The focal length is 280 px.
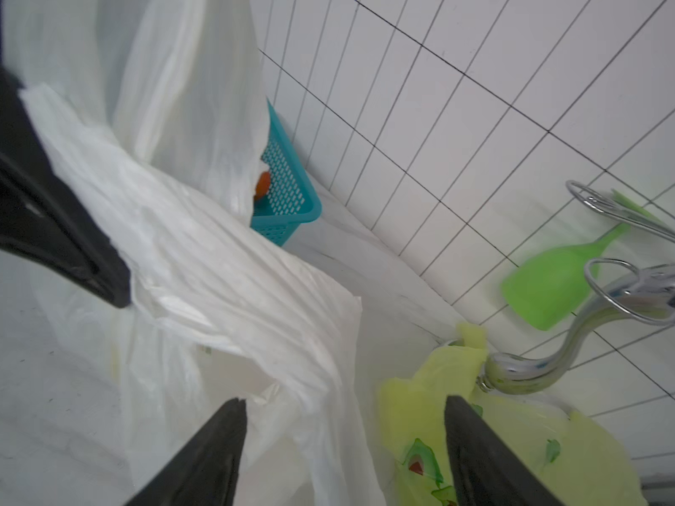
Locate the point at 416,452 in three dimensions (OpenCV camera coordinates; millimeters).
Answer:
(78, 185, 280)

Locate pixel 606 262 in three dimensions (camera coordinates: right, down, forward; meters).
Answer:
(0.334, 0.010, 0.344)

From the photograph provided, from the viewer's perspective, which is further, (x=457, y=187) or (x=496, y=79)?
(x=457, y=187)

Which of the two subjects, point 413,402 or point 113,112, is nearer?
point 113,112

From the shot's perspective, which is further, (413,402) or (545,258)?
(545,258)

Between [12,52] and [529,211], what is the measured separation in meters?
0.490

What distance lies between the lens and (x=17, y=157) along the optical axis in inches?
3.28

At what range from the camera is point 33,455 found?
0.792 feet

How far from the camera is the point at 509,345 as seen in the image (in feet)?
1.608

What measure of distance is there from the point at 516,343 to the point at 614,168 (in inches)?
11.14

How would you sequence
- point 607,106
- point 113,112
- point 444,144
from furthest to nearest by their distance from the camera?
point 444,144
point 607,106
point 113,112

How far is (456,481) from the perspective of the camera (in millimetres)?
82

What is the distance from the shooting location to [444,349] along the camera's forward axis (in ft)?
1.121

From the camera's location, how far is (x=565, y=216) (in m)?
0.377

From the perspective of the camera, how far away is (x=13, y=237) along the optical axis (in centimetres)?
10.2

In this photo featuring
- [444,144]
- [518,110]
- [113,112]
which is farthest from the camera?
[444,144]

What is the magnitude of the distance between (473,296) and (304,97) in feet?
1.610

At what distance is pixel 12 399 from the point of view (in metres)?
0.257

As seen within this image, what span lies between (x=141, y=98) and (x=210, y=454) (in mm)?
107

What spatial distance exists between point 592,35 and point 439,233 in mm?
292

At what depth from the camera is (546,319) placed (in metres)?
0.356

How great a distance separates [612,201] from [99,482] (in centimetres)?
59.1

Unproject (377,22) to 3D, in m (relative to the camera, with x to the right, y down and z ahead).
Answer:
(0.064, -0.339, 0.444)
